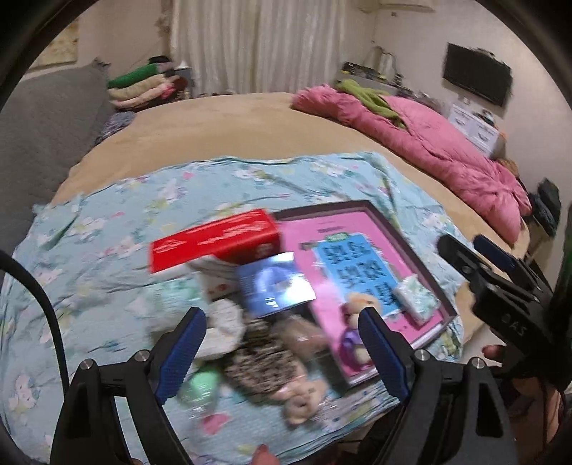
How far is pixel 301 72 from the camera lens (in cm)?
220.6

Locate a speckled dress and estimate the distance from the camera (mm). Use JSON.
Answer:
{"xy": [271, 361], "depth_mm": 212}

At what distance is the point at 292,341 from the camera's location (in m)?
0.218

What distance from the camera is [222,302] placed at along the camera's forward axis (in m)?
0.258

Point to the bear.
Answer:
[353,332]

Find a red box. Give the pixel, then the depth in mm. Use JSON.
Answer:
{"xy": [214, 239], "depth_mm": 265}

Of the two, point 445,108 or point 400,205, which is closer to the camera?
point 400,205

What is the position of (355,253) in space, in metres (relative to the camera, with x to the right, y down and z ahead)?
(0.124, 0.005, 0.369)

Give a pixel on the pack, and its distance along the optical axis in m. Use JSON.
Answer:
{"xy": [416, 294], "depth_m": 0.292}

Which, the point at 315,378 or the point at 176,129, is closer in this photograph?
the point at 315,378

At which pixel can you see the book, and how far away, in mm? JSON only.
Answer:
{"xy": [357, 271], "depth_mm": 343}

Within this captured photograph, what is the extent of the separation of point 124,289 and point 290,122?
2.916 ft

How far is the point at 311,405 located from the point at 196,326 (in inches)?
6.34

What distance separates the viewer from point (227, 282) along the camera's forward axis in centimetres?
28.2

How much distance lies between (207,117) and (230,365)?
3.517ft

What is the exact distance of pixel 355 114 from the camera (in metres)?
0.836

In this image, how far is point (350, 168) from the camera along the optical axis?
592mm

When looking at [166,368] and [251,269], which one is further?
[251,269]

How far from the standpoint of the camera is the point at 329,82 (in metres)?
2.412

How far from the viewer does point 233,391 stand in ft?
0.701

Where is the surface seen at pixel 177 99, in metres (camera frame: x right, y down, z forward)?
(-0.879, -1.247, 1.339)

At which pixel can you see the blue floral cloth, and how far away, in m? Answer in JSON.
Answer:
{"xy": [107, 250], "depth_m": 0.327}

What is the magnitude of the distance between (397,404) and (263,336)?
0.217 metres
